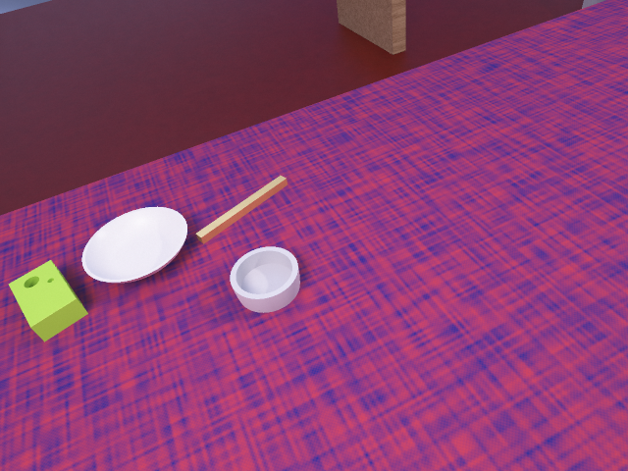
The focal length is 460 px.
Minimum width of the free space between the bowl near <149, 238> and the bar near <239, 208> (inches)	0.4
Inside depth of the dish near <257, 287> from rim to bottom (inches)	0.6
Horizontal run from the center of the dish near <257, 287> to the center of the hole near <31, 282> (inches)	8.3
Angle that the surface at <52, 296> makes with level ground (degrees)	0
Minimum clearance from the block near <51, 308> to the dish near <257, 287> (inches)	5.2
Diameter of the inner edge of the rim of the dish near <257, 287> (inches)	1.9
